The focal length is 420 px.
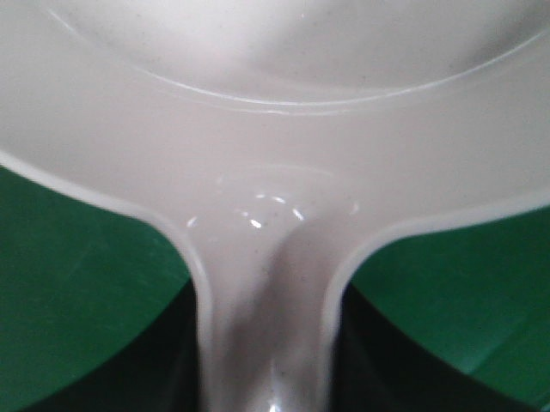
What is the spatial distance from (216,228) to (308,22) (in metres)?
0.06

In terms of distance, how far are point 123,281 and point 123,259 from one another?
0.042ft

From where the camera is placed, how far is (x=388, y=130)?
12.1 centimetres

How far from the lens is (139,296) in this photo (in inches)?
8.06

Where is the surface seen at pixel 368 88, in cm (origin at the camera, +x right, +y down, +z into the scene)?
(3.1, -2.9, 12.6)

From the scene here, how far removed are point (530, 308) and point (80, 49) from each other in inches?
7.73

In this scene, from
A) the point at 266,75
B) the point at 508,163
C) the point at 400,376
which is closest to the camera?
the point at 400,376

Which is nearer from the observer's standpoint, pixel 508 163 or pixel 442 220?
pixel 508 163

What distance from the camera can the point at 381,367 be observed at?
0.07 m

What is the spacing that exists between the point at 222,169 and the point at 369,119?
4.5 cm

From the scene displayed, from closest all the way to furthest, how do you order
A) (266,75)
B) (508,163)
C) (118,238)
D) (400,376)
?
(400,376) < (508,163) < (266,75) < (118,238)

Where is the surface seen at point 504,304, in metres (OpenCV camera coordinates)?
(0.102, 0.049, 0.180)

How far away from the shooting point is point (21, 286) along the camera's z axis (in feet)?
0.69

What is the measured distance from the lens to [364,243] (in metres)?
0.11

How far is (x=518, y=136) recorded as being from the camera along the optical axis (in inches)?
4.13

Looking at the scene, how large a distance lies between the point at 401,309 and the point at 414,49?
11.7 cm

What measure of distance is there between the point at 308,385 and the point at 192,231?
0.149ft

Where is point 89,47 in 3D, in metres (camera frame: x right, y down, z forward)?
(-0.049, -0.040, 0.123)

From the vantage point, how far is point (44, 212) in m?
0.19

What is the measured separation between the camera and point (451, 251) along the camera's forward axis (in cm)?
17.2

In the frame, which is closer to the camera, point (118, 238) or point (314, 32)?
point (314, 32)

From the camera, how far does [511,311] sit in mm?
181

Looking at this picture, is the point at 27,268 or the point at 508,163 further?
the point at 27,268
